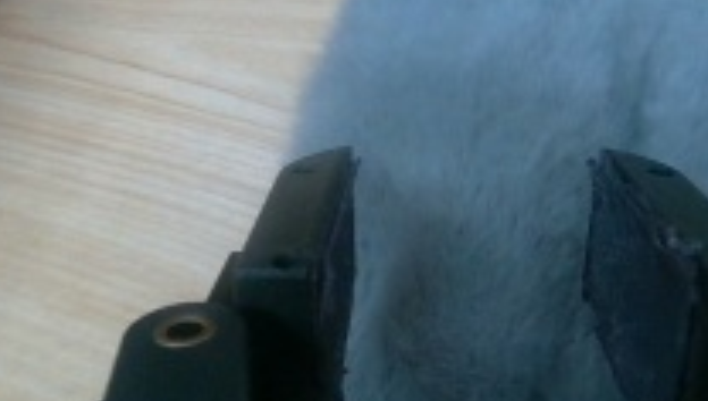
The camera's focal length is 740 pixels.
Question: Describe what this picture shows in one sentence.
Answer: A dark gripper with its two jaws apart is seen over a soft, fuzzy blue-grey fabric that lies on a light wood-grain surface.

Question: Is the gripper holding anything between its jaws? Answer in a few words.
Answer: No, its jaws are open

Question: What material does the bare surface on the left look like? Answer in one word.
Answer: Wood

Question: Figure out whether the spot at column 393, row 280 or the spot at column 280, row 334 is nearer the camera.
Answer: spot at column 280, row 334

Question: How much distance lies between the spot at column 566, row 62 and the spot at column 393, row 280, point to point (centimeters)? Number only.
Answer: 4.7

